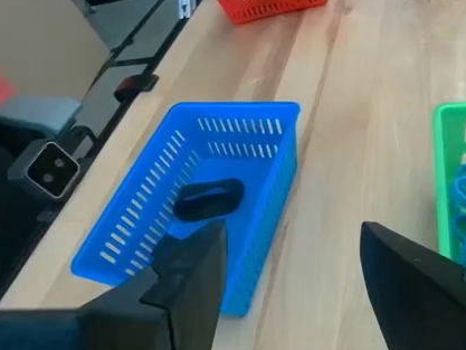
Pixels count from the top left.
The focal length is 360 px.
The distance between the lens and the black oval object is 28.0 centimeters.
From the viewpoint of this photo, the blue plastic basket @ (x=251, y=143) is 29.6 centimeters away.
